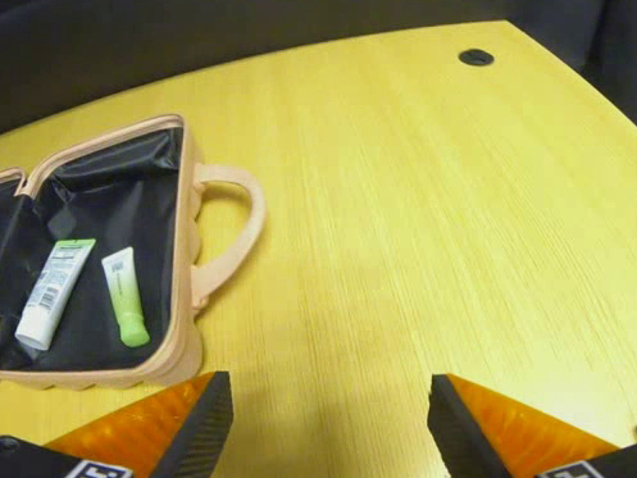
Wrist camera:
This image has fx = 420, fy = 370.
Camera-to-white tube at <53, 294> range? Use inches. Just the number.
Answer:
14.0
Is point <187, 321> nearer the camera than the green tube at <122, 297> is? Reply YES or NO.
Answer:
YES
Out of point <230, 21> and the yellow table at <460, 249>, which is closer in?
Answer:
yellow table at <460, 249>
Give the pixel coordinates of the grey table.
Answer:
grey table not visible
